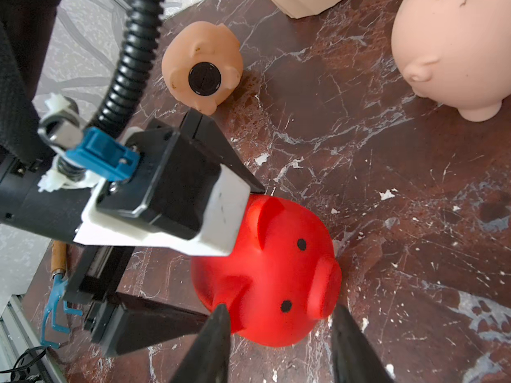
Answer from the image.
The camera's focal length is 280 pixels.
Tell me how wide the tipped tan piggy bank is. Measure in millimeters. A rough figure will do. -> 101 mm
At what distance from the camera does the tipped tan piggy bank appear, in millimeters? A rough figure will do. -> 381 mm
